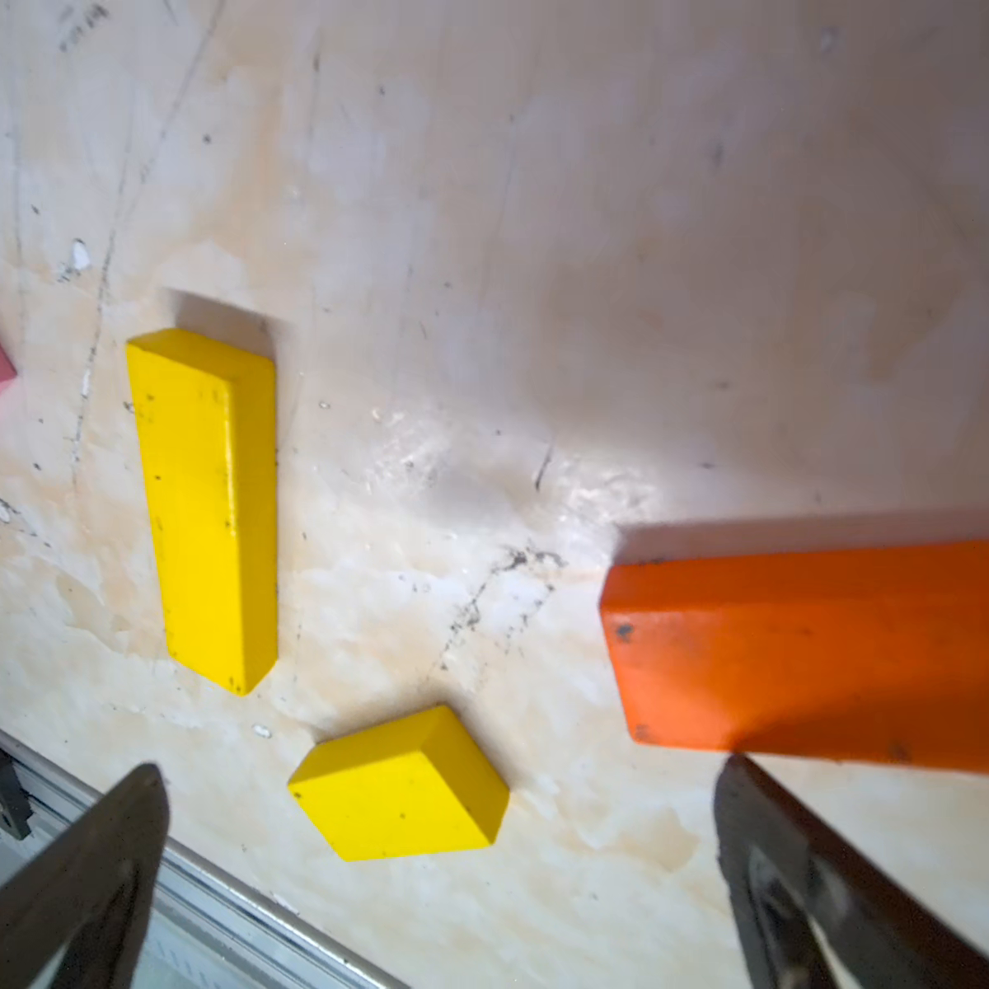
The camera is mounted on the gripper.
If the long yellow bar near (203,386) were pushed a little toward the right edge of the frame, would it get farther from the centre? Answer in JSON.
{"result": "no"}
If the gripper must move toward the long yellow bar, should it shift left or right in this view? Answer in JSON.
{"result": "left"}
